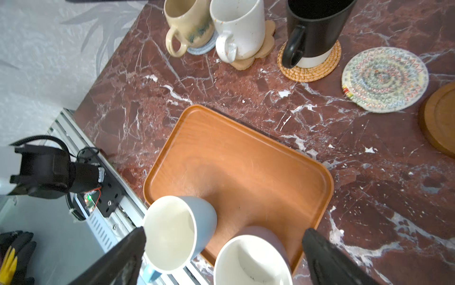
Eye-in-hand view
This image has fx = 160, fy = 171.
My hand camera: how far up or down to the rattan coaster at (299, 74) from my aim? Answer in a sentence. It's 6.0 cm up.
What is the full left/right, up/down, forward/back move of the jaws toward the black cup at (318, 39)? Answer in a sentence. You'd move 14.2 cm right, 10.9 cm up and 20.4 cm forward.
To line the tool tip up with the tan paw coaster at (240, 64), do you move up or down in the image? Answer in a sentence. It's up.
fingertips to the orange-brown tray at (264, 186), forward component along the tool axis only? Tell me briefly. Roughly 15.2 cm ahead of the tips.
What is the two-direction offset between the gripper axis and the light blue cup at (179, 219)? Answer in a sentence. To center the light blue cup at (179, 219) on the tool axis, the gripper moves 6.9 cm left and 14.2 cm down.
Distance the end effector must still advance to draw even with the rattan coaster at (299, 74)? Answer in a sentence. That'd be 25.9 cm.
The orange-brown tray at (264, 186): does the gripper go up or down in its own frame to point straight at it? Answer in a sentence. In the tool frame, pointing straight at the orange-brown tray at (264, 186) requires the gripper to move down.
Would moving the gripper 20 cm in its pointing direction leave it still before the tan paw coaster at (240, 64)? yes
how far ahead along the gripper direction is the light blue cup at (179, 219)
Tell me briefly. About 12.8 cm along the axis.
